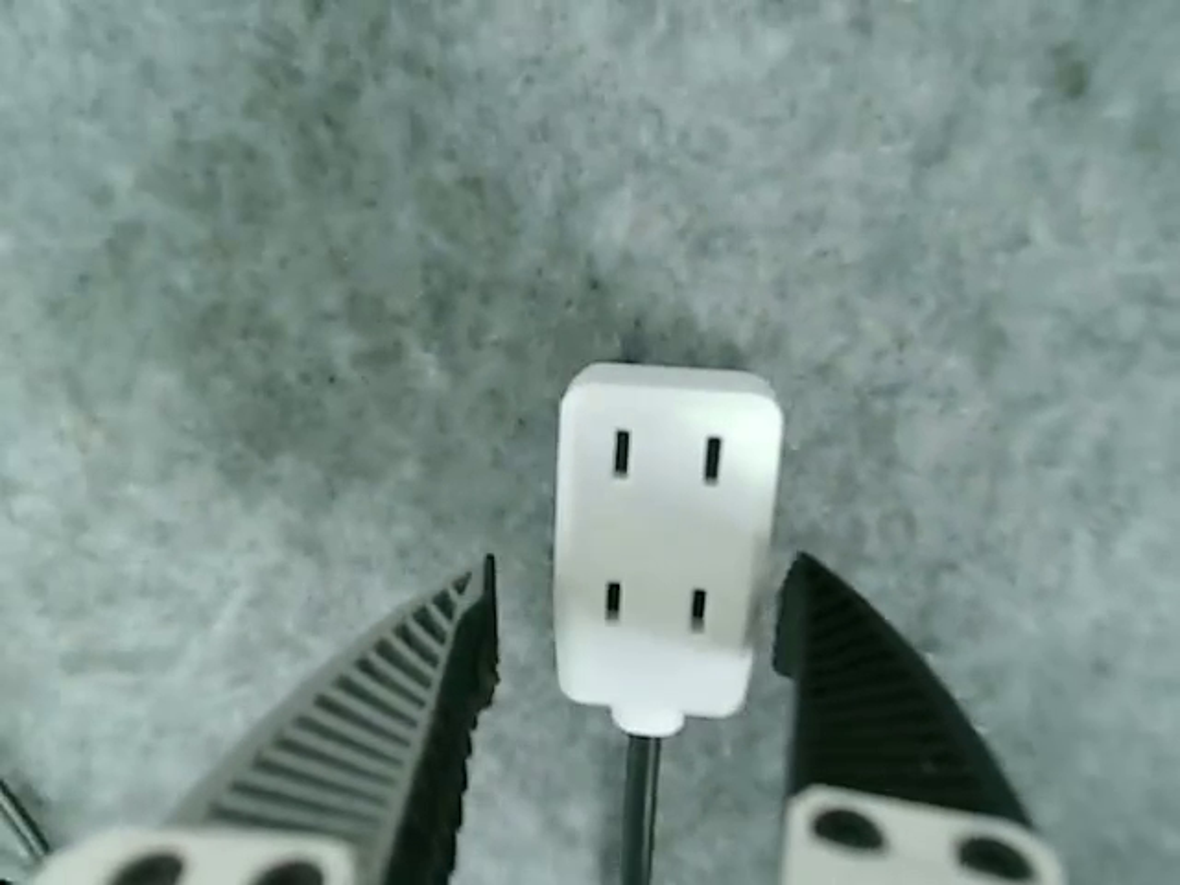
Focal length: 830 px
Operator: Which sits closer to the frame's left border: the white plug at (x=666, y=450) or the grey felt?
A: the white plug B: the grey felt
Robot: B
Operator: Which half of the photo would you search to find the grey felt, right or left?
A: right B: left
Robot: B
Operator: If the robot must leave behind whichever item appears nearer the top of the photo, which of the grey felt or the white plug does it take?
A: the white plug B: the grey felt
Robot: A
